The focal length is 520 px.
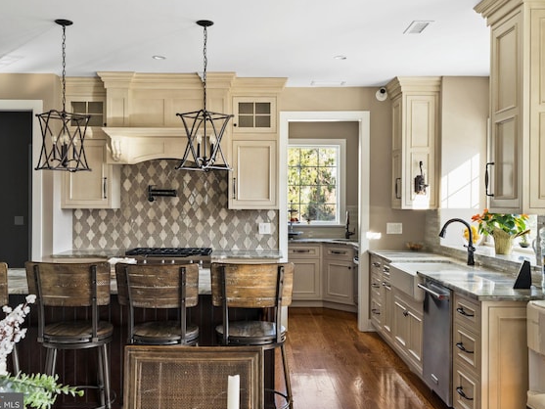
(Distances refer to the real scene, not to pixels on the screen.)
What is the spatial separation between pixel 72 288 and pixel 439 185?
3.62m

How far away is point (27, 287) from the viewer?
292 centimetres

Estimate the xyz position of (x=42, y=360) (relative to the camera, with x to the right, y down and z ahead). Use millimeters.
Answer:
(-1402, 951, 3156)

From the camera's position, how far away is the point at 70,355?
3167 mm

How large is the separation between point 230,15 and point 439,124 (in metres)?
2.53

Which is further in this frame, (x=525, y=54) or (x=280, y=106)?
(x=280, y=106)

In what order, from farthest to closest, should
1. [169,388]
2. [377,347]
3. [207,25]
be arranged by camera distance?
[377,347]
[207,25]
[169,388]

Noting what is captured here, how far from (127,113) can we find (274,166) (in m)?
1.56

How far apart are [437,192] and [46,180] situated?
3836 millimetres

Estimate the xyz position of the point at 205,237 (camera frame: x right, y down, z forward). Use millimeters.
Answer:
(-720, 355, 5619)

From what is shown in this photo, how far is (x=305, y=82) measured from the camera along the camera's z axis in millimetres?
5416

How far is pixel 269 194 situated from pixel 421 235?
1.70 metres

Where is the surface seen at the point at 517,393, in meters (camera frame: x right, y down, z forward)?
(1.37, 1.06, 2.91)

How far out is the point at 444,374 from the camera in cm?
338

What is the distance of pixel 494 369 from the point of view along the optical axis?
9.52 feet

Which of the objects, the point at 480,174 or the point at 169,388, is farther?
the point at 480,174

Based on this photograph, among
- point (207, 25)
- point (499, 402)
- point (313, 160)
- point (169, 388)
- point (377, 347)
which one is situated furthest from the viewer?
point (313, 160)

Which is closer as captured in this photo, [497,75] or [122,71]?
[497,75]

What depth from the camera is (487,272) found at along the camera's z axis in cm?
388

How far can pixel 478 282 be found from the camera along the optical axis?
3.38 meters

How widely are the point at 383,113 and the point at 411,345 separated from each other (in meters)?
2.56

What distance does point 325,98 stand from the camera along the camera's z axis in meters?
5.62

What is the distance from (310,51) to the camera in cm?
436
